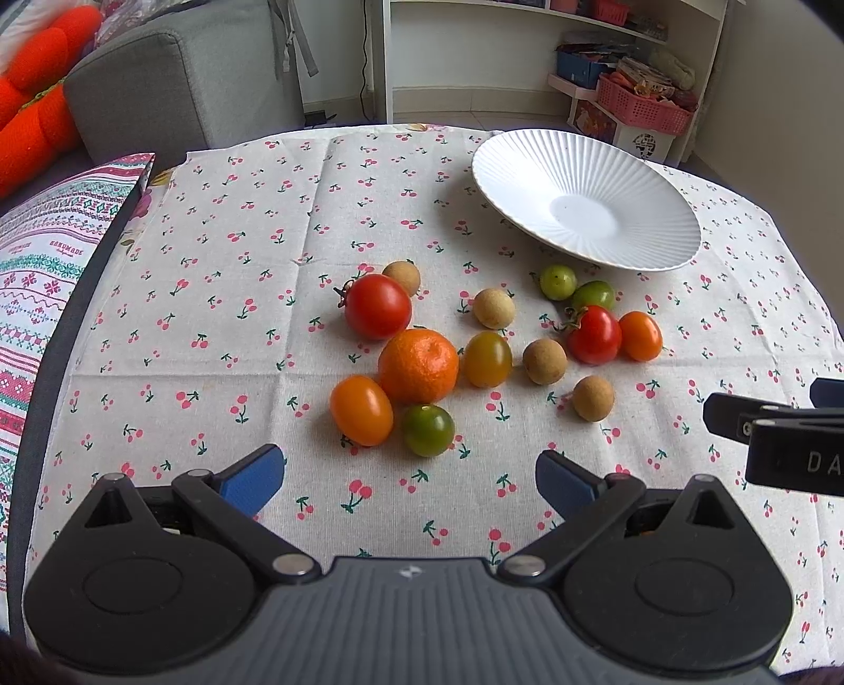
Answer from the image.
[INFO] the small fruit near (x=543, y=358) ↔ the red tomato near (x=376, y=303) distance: 100 mm
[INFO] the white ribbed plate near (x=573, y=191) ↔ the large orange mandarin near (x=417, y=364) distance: 261 mm
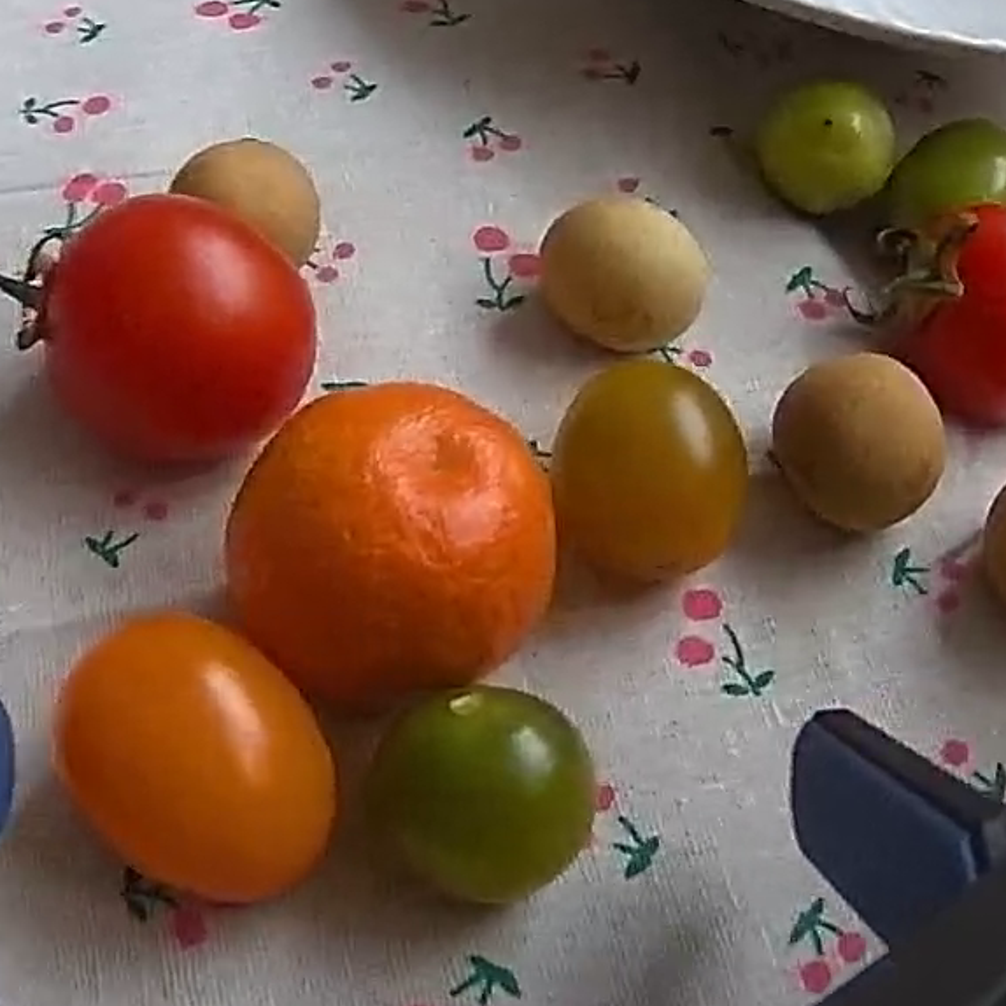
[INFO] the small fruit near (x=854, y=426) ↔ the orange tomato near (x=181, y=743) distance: 105 mm
